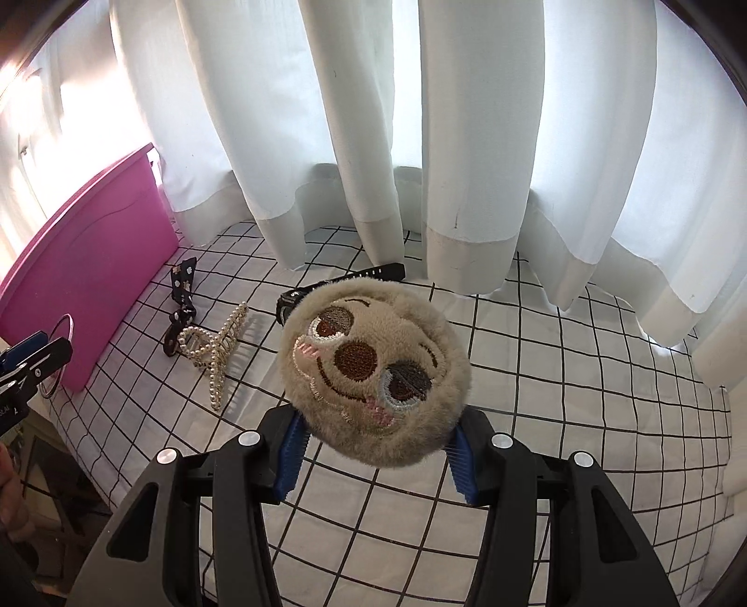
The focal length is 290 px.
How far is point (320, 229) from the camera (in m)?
0.38
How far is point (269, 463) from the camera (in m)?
0.07
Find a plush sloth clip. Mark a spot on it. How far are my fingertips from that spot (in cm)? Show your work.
Where the fingertips would meet: pixel (377, 394), depth ≈ 12.9 cm
Plush sloth clip: pixel (373, 368), depth ≈ 8.5 cm
Ahead = object depth - fingertip depth = 8.5 - 12.9 = -4.4 cm
Right of the fingertips ≈ -0.2 cm
Down from the fingertips ≈ -2.1 cm
Total distance = √(ahead² + right² + down²) = √((-4.4)² + (-0.2)² + (-2.1)²) = 4.9 cm
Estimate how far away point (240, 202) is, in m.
0.40
